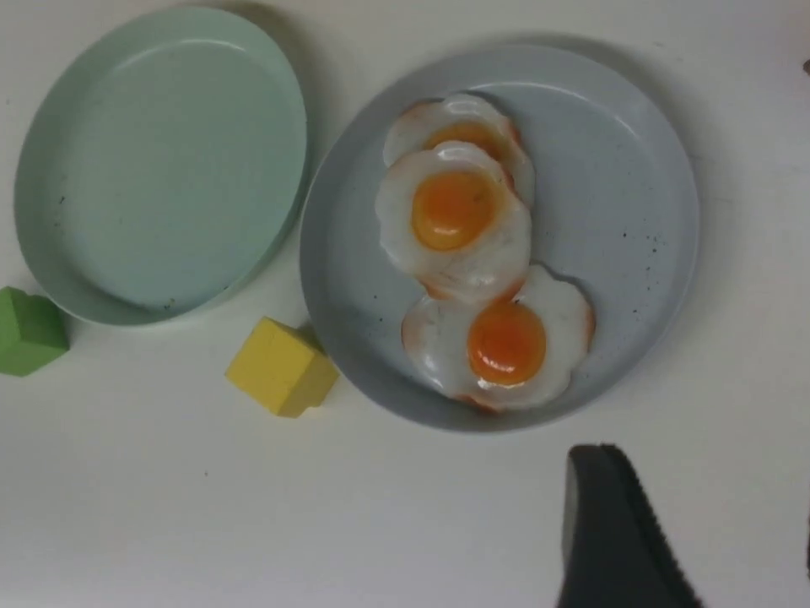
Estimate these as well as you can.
Q1. What's the actual width across the yellow cube near (279, 370)? Tell me briefly.
A1. Somewhere near 46 mm.

Q2. In the real world, how wide is the grey plate near (617, 192)? Tell me briefly.
A2. Something like 186 mm.

Q3. What distance is the grey plate near (617, 192) from the camera at? Tell me briefly.
A3. Maybe 353 mm.

Q4. Measure the yellow cube near (279, 370) to the grey plate near (617, 192), straight line. Tell me briefly.
A4. Estimated: 176 mm.

Q5. How far does the camera sit from the green block near (13, 323)? Tell me briefly.
A5. 409 mm or so.

Q6. camera to the yellow cube near (279, 370) distance pls
Tell me briefly.
A6. It's 351 mm away.

